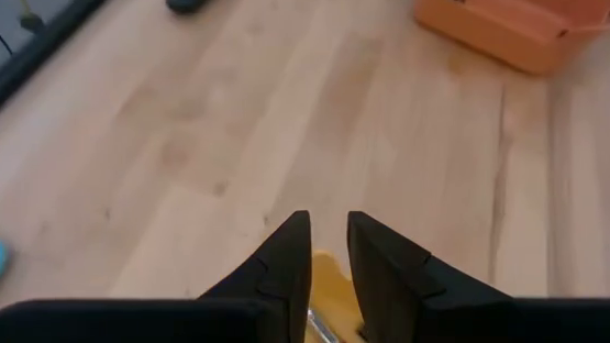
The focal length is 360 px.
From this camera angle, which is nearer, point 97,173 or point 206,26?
point 97,173

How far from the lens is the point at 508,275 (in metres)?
0.29

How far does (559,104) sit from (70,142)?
0.51 m

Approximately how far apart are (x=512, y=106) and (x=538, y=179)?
0.09 metres

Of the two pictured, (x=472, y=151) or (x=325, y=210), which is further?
(x=472, y=151)

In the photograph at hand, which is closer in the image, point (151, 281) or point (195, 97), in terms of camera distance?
point (151, 281)

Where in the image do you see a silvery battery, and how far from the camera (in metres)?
(320, 333), 0.263 metres

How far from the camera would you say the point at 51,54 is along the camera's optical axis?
0.39 m

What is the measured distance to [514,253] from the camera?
30.0cm

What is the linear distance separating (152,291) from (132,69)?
9.56 inches

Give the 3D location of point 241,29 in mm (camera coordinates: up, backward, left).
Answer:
(170, -422, 76)

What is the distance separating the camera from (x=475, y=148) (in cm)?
35.1

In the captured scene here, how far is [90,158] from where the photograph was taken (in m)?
0.33

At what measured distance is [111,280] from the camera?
10.78 inches

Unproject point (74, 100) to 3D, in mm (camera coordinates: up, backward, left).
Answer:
(73, -359, 238)

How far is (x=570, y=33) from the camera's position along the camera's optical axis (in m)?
0.35

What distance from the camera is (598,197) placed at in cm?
33.0

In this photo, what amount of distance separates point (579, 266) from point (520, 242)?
0.05m
